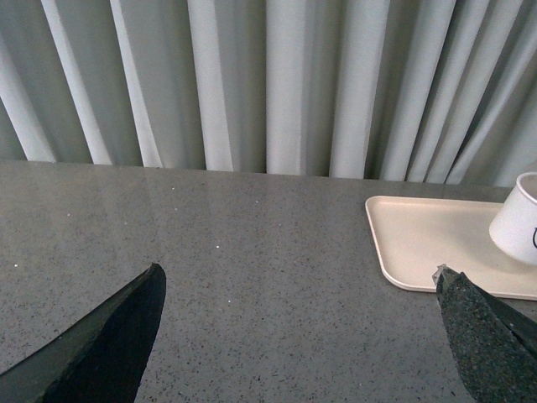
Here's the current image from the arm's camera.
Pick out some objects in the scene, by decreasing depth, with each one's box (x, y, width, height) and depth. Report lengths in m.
1. beige tray: [366, 196, 171, 105]; 0.516 m
2. white mug: [489, 172, 48, 93]; 0.380 m

